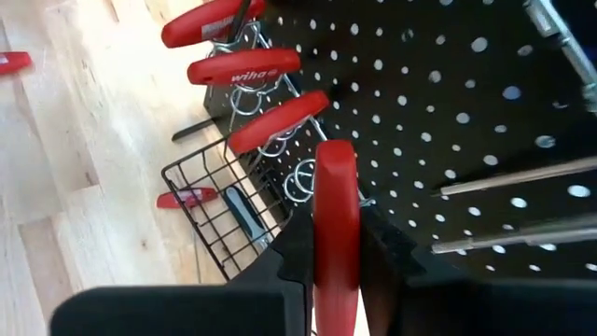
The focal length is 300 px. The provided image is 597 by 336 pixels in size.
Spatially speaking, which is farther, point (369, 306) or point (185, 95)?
point (185, 95)

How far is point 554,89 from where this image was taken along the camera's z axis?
0.117 meters

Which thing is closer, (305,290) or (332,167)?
(305,290)

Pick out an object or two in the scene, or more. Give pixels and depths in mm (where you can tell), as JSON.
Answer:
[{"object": "metal ring", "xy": [308, 176]}, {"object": "peg board", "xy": [466, 84], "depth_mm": 143}, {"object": "red-handled screwdriver", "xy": [337, 209], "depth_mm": 88}]

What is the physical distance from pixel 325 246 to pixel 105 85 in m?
0.449

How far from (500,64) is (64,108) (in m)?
0.472

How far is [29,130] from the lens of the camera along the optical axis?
36.5cm

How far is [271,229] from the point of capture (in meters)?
0.419

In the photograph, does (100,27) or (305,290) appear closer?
(305,290)

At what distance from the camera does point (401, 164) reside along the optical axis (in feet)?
0.653

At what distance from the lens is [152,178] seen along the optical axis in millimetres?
401

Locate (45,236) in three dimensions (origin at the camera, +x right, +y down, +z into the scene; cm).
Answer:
(-29.7, 7.7, 34.2)

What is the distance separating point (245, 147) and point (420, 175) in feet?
0.364

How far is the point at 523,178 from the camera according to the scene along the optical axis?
0.462 ft

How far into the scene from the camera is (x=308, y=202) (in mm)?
327

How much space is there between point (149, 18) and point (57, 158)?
250mm

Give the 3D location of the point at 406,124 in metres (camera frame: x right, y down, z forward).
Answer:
(0.061, -0.027, 0.181)

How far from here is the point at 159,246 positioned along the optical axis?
1.253ft
